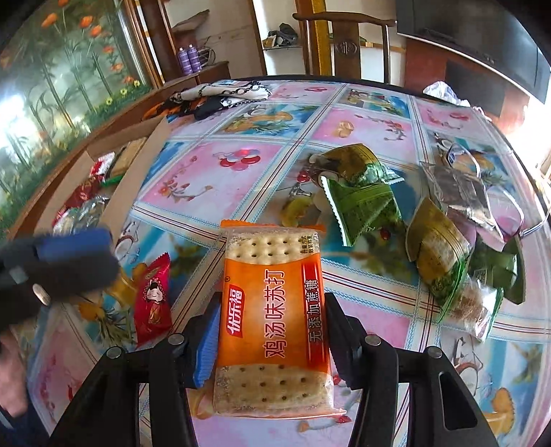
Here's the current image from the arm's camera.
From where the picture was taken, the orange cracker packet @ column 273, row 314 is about 10 cm away.
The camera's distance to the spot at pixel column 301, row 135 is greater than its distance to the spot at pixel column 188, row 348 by 18 cm.
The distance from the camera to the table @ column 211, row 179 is 22 cm.
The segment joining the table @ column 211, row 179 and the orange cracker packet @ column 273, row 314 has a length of 16 cm.
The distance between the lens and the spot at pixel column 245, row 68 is 136 cm.
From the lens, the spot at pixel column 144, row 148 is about 23 cm away.
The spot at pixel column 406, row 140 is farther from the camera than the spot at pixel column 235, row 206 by 4 cm.
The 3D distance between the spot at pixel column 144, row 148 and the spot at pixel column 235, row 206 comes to 16 cm.
